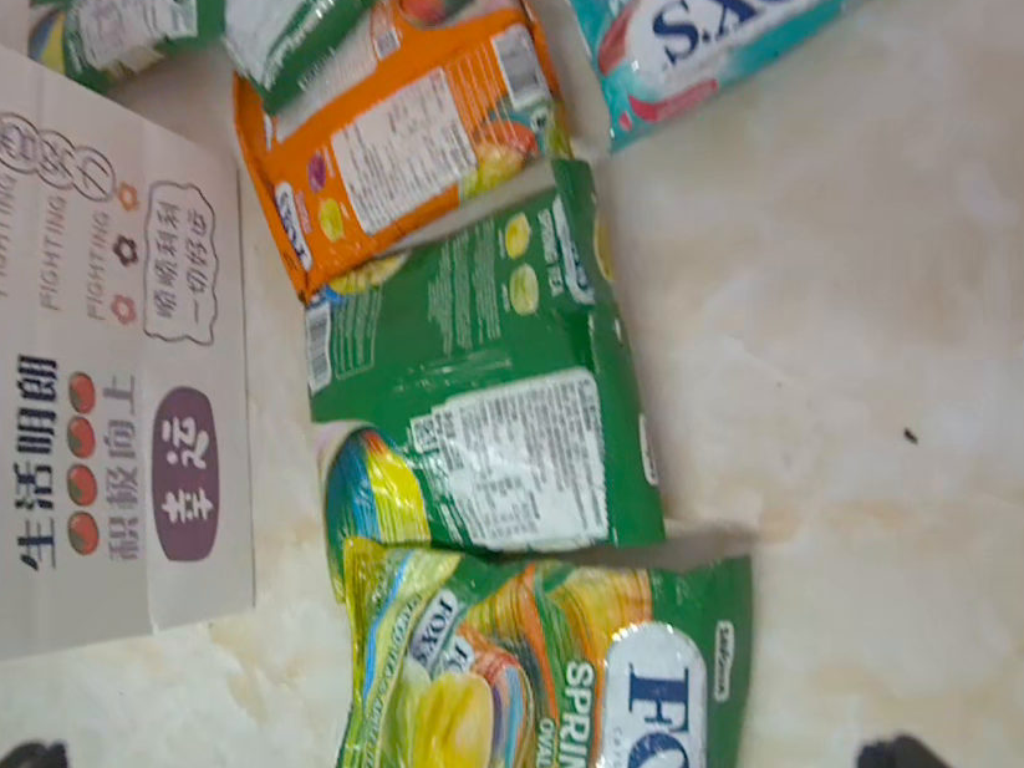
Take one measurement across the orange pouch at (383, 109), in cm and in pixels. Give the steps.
True size: about 15.2 cm
Endpoints: (253, 181), (539, 24)
Size in the image = sqrt((539 - 253)^2 + (181 - 24)^2) = 326 px
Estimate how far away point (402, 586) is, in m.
0.325
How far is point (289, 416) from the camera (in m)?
0.393
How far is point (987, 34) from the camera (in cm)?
29.4
